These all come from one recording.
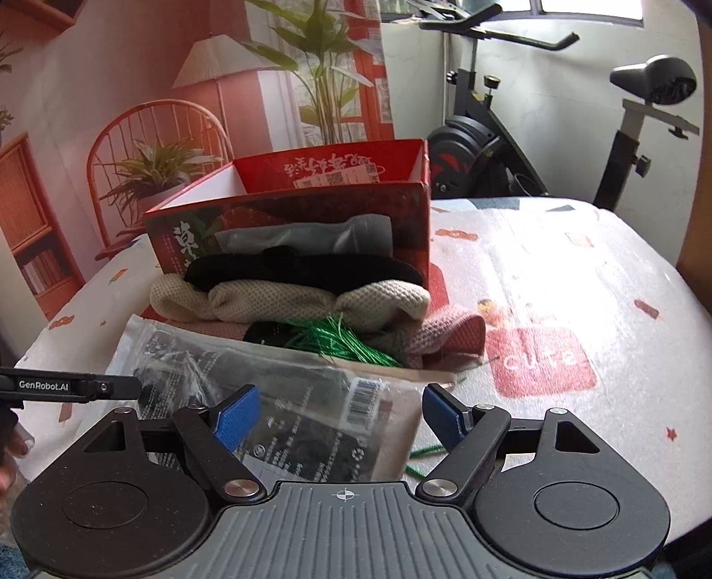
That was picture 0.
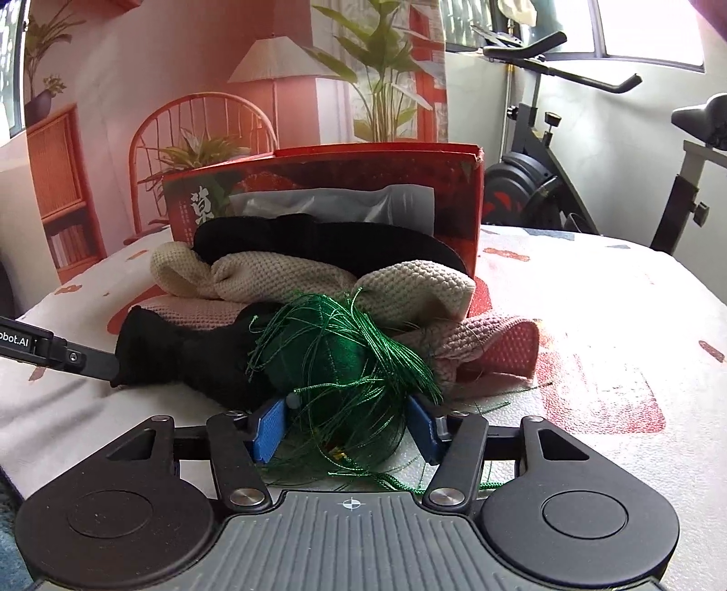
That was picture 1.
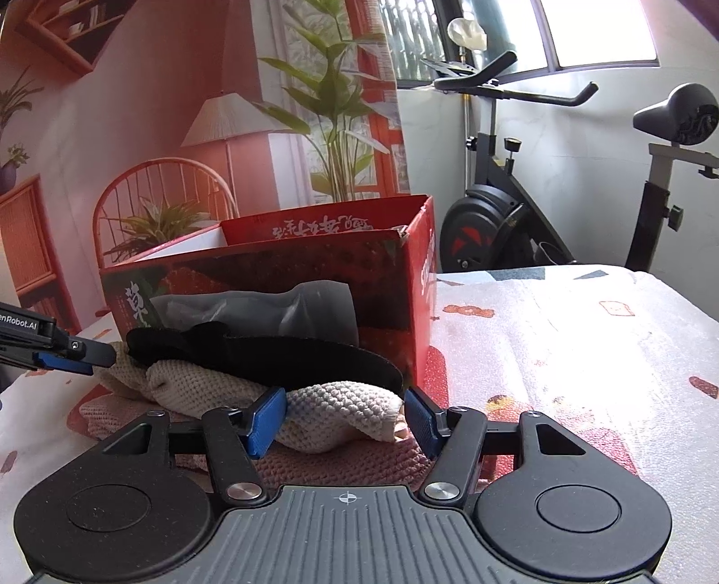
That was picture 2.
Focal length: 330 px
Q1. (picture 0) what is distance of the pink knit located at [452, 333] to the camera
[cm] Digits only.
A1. 24.9

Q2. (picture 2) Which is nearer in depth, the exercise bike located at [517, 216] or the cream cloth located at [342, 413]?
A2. cream cloth

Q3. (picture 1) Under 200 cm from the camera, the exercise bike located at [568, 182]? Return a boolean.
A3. true

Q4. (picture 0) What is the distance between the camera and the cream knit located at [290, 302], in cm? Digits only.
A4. 26.8

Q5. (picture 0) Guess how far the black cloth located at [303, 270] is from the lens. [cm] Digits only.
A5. 26.7

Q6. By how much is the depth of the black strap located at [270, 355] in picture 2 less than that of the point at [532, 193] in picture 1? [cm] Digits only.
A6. 72.2

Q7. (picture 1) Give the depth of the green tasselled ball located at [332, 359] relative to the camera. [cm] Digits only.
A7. 13.7

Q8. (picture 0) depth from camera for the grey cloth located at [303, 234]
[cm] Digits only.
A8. 27.3

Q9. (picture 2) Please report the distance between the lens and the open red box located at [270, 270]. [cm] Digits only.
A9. 20.7

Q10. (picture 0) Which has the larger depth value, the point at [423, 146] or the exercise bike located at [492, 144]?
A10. exercise bike located at [492, 144]

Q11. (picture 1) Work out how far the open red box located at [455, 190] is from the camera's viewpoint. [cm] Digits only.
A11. 20.5

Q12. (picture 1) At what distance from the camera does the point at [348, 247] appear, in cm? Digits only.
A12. 21.2

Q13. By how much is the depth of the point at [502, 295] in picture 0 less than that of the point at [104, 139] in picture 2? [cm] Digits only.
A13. 28.5

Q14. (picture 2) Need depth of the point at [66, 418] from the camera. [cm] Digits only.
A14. 25.9

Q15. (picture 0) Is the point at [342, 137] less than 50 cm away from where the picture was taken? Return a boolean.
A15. false

